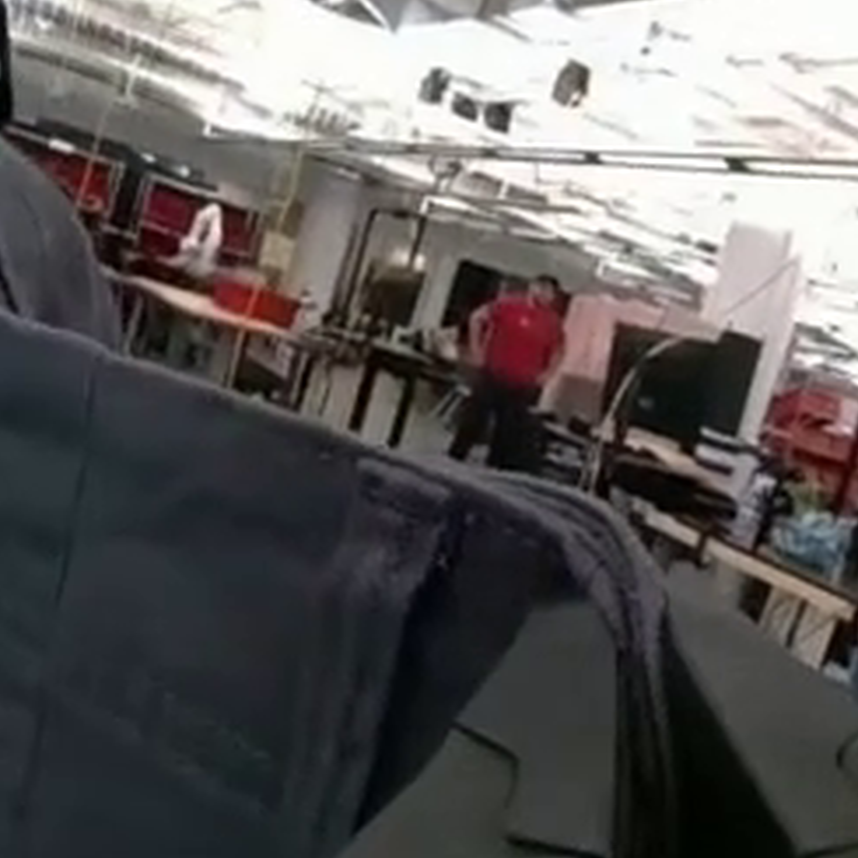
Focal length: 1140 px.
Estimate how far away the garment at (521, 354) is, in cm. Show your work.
Physical size ≈ 39.8 cm
Opposite edges: (519, 387), (525, 299)
Size in the image = √((525 − 519)² + (387 − 299)²) = 88 px
Depth = focal length × physical size / size in the image = 1140 × 39.8 / 88 = 515.6 cm
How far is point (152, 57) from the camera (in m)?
5.80
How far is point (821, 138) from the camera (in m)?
5.36
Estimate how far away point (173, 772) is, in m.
0.13
